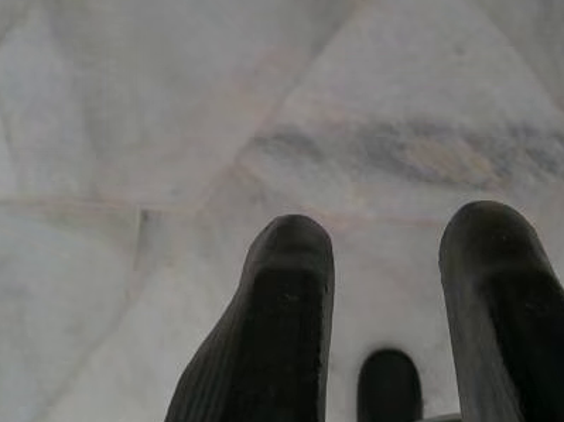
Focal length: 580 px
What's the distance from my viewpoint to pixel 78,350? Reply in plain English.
Around 681 millimeters.
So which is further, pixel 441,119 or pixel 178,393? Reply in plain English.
Pixel 441,119 lies farther out.
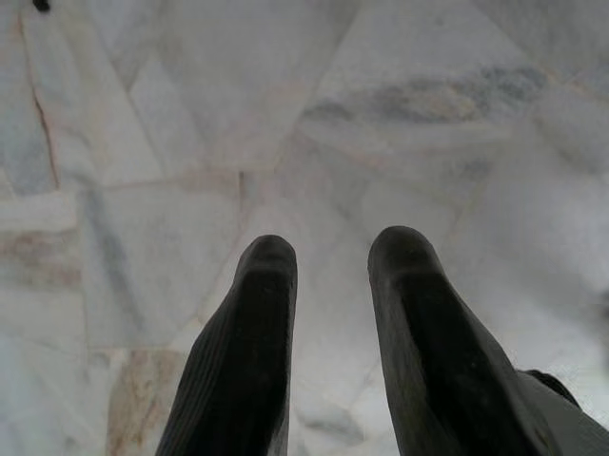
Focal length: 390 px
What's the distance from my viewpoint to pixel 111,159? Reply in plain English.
Around 770 millimeters.
